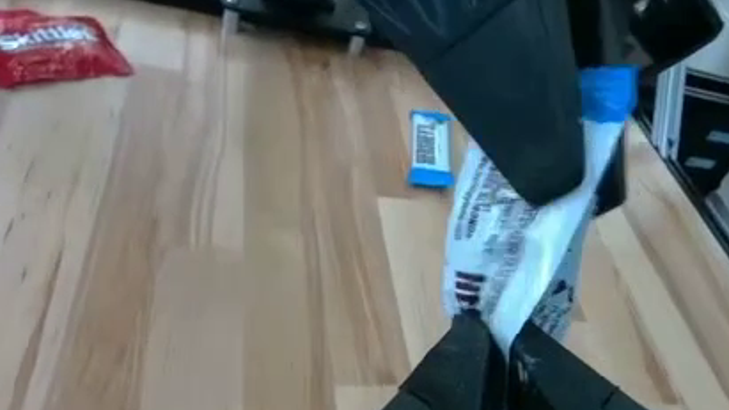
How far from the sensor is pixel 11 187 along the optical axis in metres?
0.337

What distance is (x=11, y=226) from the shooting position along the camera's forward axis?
31.8 cm

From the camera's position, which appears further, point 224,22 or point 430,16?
point 224,22

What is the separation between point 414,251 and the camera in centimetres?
37.5

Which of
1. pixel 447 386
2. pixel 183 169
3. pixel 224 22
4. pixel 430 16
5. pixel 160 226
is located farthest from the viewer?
pixel 224 22

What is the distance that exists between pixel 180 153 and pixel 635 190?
1.247 ft

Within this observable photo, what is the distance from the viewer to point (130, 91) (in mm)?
417

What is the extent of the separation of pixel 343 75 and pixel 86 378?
1.039 ft

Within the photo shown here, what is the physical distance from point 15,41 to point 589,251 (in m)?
0.417

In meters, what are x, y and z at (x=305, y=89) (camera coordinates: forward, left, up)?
(0.474, 0.044, 0.091)

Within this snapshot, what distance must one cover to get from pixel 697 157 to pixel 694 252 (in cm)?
30.2

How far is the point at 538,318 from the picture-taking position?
9.7 centimetres

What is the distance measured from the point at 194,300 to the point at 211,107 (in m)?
0.167

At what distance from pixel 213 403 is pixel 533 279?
21.7 cm

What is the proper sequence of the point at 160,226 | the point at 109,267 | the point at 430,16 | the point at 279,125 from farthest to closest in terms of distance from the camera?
the point at 279,125 → the point at 160,226 → the point at 109,267 → the point at 430,16

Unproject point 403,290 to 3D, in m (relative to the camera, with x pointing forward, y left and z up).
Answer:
(0.349, -0.025, -0.052)

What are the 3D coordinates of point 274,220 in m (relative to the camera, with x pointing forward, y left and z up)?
(0.365, 0.054, -0.010)

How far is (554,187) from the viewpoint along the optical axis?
0.101 metres

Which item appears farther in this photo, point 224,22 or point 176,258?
point 224,22

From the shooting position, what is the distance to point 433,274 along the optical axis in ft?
1.197

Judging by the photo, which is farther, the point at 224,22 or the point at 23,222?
the point at 224,22

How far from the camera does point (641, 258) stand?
0.430m

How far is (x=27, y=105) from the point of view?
0.384 metres
